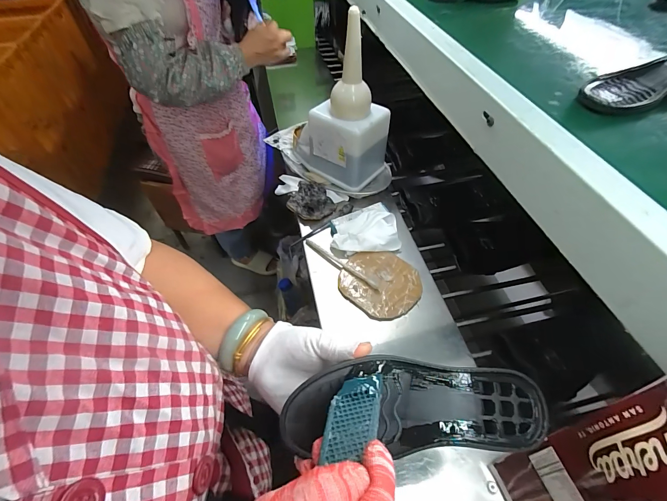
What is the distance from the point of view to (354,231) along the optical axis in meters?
0.695

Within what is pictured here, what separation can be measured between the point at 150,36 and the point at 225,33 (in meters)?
0.255

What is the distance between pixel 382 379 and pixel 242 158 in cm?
96.9

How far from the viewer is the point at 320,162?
0.826m

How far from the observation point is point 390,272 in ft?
2.134

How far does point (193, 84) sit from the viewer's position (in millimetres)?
721

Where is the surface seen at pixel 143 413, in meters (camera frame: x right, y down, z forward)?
(-0.125, 0.107, 0.213)

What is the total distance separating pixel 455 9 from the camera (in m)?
0.766

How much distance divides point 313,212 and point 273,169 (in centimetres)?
61.5

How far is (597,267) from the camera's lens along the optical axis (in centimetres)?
32.0

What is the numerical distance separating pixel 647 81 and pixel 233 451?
724mm

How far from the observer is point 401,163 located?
3.000 feet

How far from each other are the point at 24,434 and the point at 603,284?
456 mm

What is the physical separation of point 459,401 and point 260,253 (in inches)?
52.54

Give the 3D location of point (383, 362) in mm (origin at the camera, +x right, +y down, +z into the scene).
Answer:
(43, 96, 276)

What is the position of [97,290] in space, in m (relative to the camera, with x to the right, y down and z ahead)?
(-0.156, 0.026, 0.213)

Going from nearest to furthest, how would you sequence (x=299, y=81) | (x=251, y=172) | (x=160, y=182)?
1. (x=251, y=172)
2. (x=160, y=182)
3. (x=299, y=81)

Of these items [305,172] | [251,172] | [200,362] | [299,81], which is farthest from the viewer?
[299,81]

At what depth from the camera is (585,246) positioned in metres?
0.329

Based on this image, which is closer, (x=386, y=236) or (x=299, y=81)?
(x=386, y=236)

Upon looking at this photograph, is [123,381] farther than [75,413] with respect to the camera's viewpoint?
Yes

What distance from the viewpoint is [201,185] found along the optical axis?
102.4 centimetres
